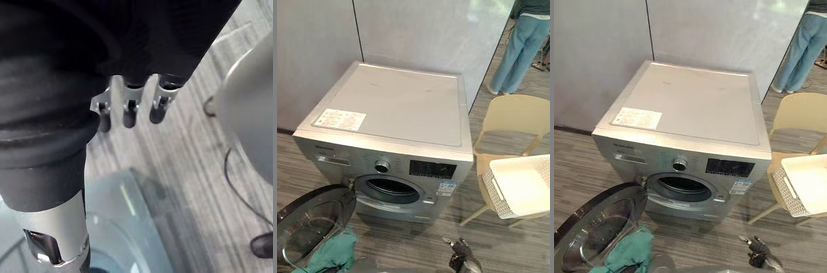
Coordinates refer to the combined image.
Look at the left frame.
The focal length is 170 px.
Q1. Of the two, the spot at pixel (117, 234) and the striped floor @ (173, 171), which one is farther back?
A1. The striped floor @ (173, 171)

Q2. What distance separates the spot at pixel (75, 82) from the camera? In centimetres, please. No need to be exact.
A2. 5 centimetres

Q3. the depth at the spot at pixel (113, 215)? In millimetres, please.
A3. 391 millimetres

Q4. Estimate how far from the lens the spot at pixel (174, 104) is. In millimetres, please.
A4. 597 millimetres

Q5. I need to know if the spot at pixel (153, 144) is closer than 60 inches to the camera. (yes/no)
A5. Yes

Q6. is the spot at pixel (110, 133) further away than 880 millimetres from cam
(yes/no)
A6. No

